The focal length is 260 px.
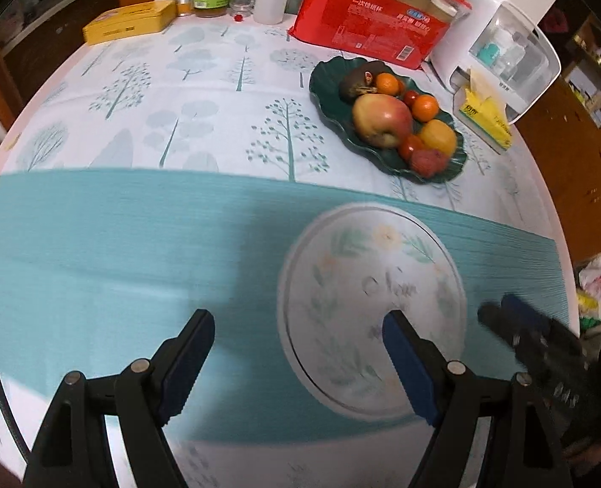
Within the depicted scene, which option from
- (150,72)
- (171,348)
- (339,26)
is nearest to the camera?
(171,348)

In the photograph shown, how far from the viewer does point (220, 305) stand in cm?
18.5

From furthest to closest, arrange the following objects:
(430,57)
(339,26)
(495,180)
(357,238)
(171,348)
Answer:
(430,57), (495,180), (339,26), (357,238), (171,348)

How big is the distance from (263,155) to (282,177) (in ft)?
0.101

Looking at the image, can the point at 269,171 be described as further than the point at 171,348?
Yes

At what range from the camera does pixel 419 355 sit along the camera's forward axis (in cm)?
7.9

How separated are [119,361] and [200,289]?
9.0 cm

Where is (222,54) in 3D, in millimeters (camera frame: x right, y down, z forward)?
(-114, -283, 301)

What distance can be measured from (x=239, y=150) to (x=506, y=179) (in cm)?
46.9

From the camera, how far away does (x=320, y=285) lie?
0.689 feet

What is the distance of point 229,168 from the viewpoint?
23.0 centimetres

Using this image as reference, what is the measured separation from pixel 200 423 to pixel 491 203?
0.452 meters

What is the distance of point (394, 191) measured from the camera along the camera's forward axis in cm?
26.9

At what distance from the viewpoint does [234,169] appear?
0.231m

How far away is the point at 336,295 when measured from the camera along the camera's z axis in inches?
8.27

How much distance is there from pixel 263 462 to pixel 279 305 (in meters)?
0.131

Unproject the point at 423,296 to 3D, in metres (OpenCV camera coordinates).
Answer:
(0.120, 0.051, 0.230)

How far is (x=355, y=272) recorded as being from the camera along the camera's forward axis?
0.728ft

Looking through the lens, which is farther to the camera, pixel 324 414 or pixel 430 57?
pixel 430 57

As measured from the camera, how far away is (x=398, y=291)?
0.740 ft

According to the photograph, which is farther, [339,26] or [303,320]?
[339,26]

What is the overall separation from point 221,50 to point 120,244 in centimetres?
32.5

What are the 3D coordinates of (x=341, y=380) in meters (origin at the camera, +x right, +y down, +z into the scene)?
(0.033, 0.108, 0.185)
